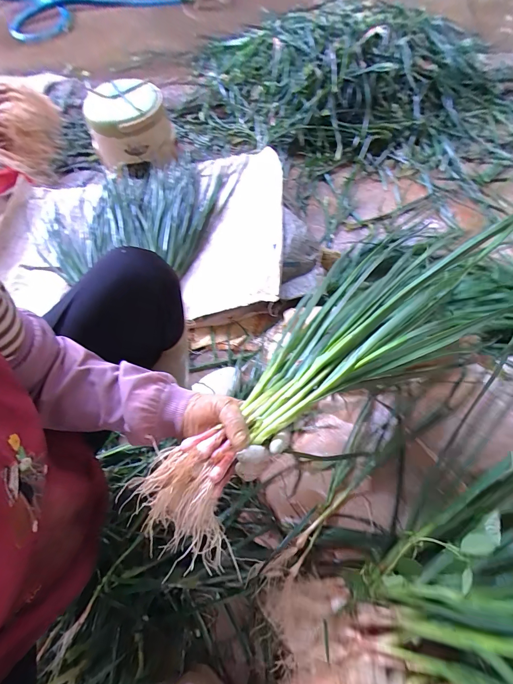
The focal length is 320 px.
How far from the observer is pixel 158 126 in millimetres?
1060

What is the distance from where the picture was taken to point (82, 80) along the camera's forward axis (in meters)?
1.37

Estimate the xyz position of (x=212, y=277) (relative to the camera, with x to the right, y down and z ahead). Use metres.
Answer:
(-0.124, -0.180, 0.892)

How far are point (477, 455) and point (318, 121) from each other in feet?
3.76

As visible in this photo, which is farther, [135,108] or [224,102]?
[224,102]

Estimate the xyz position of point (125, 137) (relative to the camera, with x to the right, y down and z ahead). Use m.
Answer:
(-0.416, -0.649, 1.017)

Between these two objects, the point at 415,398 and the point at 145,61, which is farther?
the point at 145,61

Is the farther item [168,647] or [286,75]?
[286,75]

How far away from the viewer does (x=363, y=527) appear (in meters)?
0.49

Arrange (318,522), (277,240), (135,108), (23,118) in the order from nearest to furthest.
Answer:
(318,522) → (277,240) → (135,108) → (23,118)

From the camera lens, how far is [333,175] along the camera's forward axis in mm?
1134

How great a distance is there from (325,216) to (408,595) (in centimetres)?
95.8

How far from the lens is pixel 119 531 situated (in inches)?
22.17

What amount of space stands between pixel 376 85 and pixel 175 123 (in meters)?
0.74

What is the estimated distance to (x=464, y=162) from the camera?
1.17 meters

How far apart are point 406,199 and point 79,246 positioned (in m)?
1.07

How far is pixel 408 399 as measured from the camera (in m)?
0.60

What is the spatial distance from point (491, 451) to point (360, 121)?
1.11 metres

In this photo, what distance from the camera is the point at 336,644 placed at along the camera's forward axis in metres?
0.38

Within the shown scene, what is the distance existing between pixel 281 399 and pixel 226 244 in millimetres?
665

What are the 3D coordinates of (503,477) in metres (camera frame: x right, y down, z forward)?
(0.330, 0.181, 0.427)

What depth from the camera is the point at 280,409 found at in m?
0.34

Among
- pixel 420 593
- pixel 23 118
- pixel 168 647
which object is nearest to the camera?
pixel 420 593
